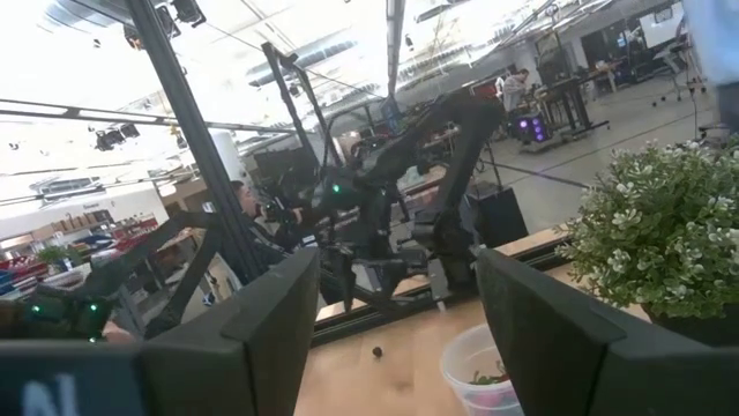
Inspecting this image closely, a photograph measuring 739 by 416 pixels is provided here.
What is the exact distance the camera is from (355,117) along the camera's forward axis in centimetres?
456.4

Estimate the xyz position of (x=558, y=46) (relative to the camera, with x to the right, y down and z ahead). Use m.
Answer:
(2.159, -1.820, 4.200)

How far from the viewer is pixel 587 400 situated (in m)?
0.064

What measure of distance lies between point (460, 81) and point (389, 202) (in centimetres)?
424.3

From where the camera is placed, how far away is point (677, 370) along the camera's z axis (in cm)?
4.7

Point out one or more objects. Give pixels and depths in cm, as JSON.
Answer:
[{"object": "cup", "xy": [485, 370], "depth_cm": 39.5}]

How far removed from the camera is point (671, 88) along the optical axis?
392.7cm

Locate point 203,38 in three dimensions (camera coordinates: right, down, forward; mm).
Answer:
(-1700, -1748, 3847)

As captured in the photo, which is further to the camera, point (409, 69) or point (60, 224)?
point (409, 69)

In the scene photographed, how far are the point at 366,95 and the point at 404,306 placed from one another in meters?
4.142

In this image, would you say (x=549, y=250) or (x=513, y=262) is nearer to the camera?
(x=513, y=262)

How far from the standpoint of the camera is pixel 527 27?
422.7 cm

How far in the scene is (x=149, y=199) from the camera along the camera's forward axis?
163.54 inches

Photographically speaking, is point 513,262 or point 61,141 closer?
point 513,262

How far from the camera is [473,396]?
34.2 centimetres

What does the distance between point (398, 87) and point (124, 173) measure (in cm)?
326.8

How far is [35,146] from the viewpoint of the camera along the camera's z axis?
3630 mm

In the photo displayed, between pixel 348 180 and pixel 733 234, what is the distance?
447 millimetres
